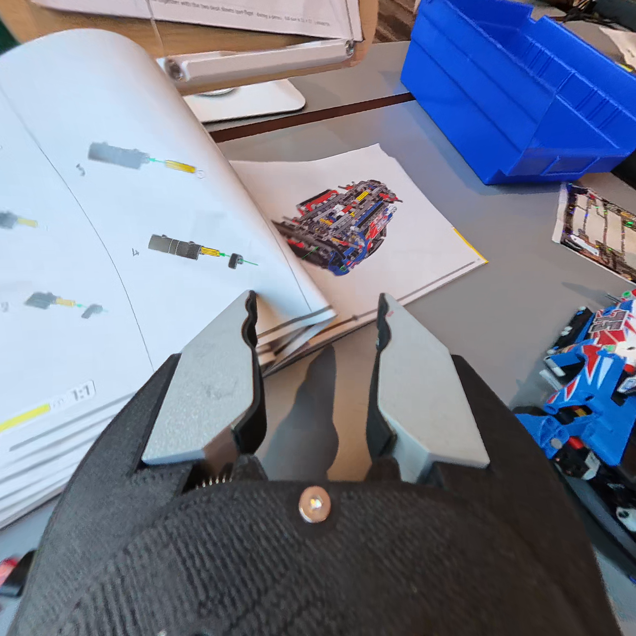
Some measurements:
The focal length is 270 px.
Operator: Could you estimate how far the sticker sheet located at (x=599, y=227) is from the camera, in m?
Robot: Roughly 0.350 meters from the viewpoint.
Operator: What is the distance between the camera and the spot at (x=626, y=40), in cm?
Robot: Maybe 42.1 centimeters.
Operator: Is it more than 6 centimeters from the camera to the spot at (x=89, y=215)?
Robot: Yes
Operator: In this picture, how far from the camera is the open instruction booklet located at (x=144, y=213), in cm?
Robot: Approximately 14.7 centimeters.
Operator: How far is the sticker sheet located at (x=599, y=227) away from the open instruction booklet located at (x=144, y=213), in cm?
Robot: They're about 51.1 centimeters apart.
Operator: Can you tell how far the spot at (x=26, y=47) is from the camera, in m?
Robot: It's roughly 0.156 meters from the lens.
